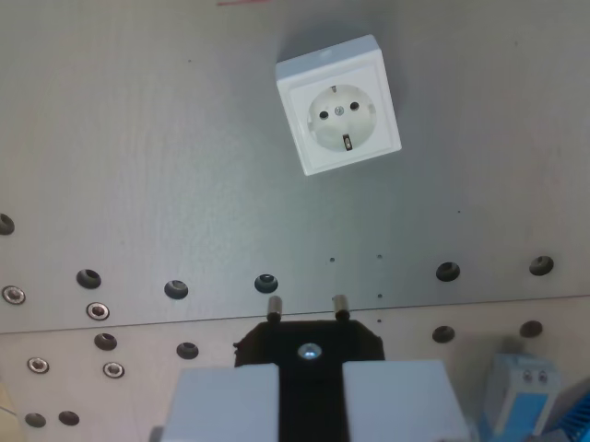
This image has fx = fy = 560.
Could you work out the distance between the spot at pixel <155, 193> and the grey bench at <138, 157>? (Unit: inches) A rough figure will do. Leave out the unit. Answer: 1
depth of the grey bench at <138, 157>
(Unit: inches) A rough figure will do. Leave out the unit. Answer: 15
For the spot at pixel <572, 201> and the white socket at <339, 103>, which is farther from the camera? Answer: spot at pixel <572, 201>
